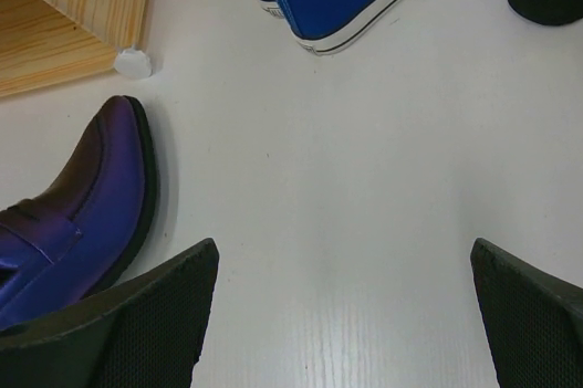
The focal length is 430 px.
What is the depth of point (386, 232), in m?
0.326
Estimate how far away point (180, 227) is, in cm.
38.7
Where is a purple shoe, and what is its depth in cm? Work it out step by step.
Location: (68, 242)
Opposite edges: (43, 193), (122, 271)
Size in pixels = √((122 − 43)² + (271 − 193)²) = 111 px
Actual size ≈ 9.2 cm
Depth = focal length × actual size ÷ size in pixels = 430 × 9.2 ÷ 111 = 35.6 cm
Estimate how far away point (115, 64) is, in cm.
44.5
